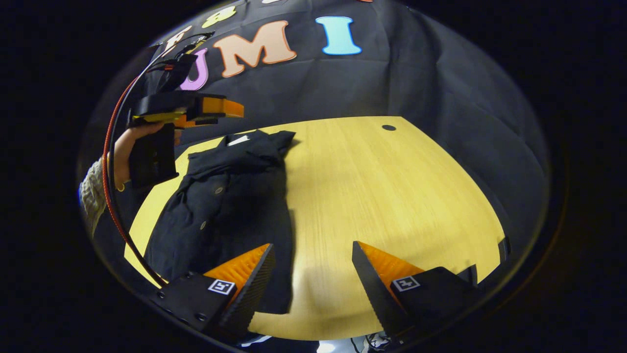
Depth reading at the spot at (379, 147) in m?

0.410 m

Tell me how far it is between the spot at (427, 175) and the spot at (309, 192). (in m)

0.282 m

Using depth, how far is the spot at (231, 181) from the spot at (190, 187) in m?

0.145 m

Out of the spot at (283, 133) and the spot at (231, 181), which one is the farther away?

The spot at (283, 133)

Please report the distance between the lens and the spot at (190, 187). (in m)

0.361 m

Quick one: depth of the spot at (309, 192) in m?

0.314 m

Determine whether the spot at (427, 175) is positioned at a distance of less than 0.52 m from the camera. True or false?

True

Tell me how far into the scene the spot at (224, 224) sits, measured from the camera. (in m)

0.266 m

